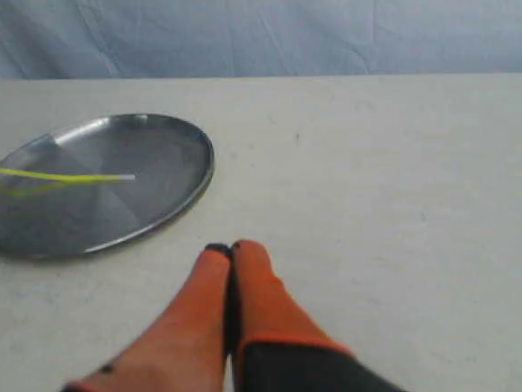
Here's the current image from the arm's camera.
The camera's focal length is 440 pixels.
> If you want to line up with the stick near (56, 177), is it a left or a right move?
left
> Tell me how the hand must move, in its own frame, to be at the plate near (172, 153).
left: 6.7 cm, down: 10.7 cm, forward: 39.4 cm
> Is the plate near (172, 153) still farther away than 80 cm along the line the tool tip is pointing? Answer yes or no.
no
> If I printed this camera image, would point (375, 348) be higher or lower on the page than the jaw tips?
lower
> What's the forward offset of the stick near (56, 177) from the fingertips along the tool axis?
37.2 cm
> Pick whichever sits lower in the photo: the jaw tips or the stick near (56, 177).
the jaw tips
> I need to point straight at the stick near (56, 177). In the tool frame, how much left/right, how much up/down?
left: 19.9 cm, down: 12.8 cm
